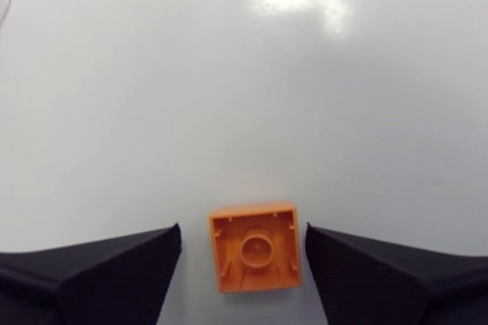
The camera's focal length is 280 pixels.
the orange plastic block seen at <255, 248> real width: 3.1 centimetres
